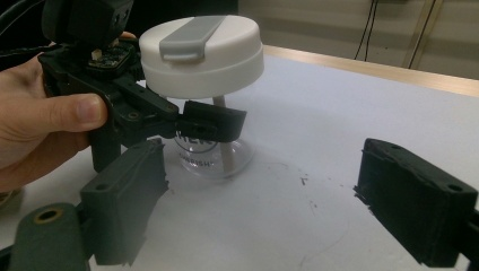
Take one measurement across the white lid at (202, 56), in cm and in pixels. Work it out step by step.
Physical size: about 7.4 cm
Endpoints: (142, 64), (261, 50)
Size in pixels = sqrt((261 - 142)^2 + (64 - 50)^2) = 120 px
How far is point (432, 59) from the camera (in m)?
1.181
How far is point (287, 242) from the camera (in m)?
0.160
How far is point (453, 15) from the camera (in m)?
1.054
